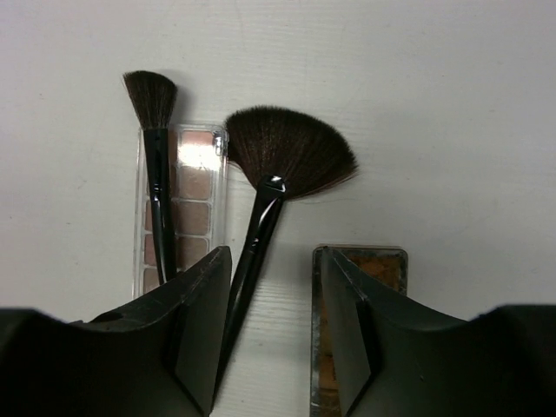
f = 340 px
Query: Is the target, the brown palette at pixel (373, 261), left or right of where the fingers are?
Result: Right.
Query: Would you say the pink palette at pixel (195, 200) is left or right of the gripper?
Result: Left.
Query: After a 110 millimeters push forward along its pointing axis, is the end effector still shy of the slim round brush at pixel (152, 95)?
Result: no
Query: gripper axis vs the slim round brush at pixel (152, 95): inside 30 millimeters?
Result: no
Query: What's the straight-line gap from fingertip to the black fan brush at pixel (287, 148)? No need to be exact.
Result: 66 millimeters.
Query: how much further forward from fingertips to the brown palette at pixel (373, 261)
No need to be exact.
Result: The brown palette at pixel (373, 261): 18 millimeters.
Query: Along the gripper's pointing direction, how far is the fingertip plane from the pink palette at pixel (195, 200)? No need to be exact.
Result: Around 51 millimeters forward.
